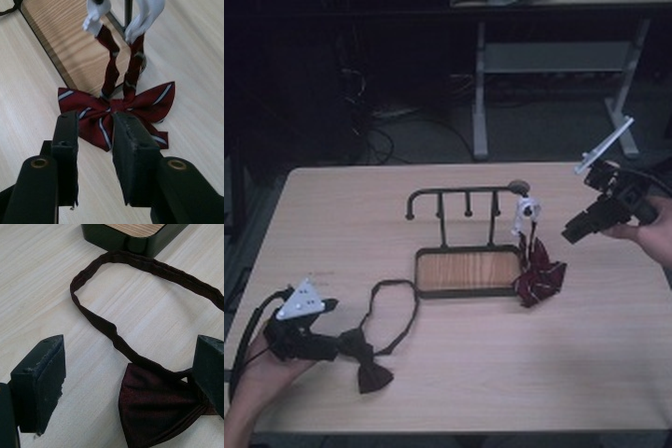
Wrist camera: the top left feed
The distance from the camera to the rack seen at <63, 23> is two hundred ninety-seven millimetres.
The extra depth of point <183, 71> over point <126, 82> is seventy-four millimetres.
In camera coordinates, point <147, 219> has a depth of two hundred sixty-five millimetres.
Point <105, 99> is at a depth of two hundred forty-six millimetres.
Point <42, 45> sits two hundred ninety-two millimetres from the camera.
